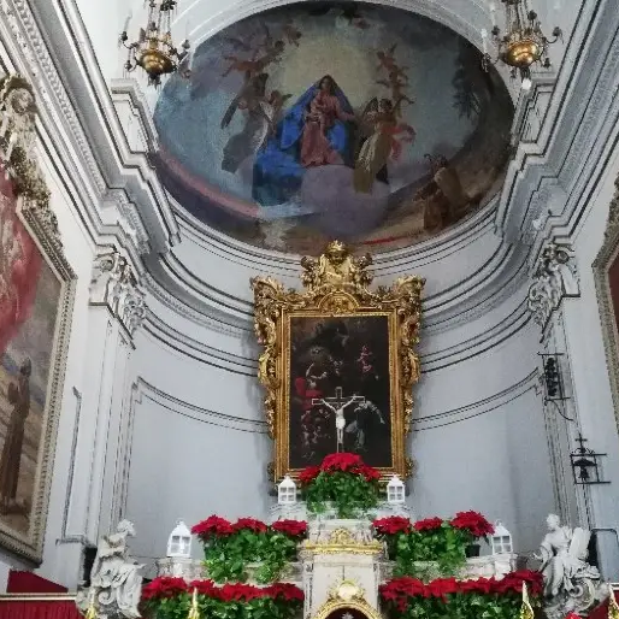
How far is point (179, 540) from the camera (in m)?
8.531
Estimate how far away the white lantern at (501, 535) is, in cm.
848.4
